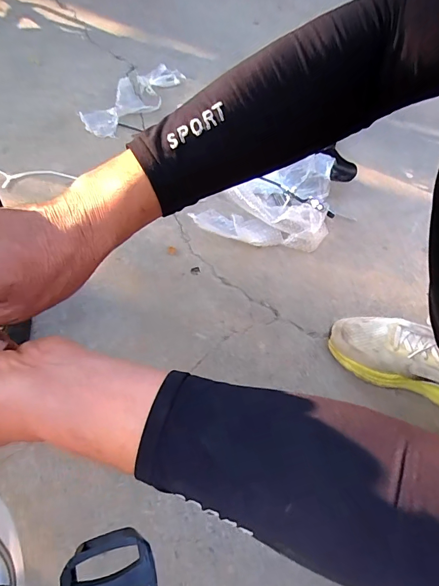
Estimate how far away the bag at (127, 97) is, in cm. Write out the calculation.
Edges: (85, 129), (177, 70)
True size ≈ 28.9 cm
Size in pixels = √((177 - 85)² + (129 - 70)²) = 109 px
Focal length ≈ 380 px
Depth = focal length × true size / size in pixels = 380 × 28.9 / 109 = 100.8 cm
